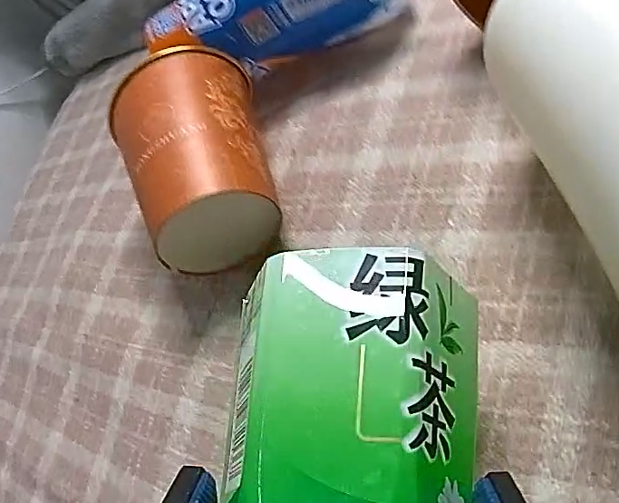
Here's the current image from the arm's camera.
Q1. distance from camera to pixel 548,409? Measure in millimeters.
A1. Somewhere near 145 millimeters.

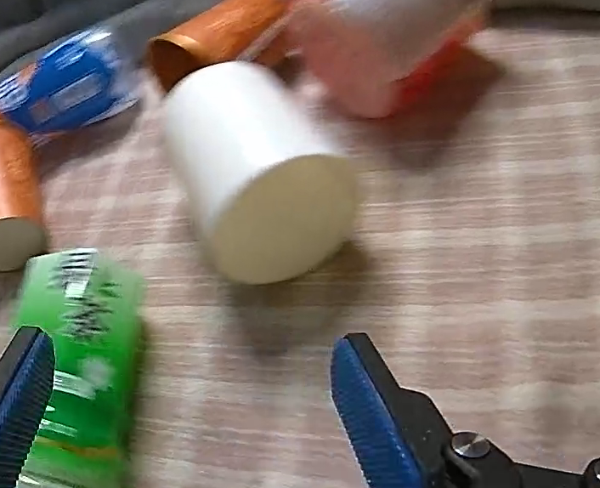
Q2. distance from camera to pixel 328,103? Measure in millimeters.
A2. Somewhere near 315 millimeters.

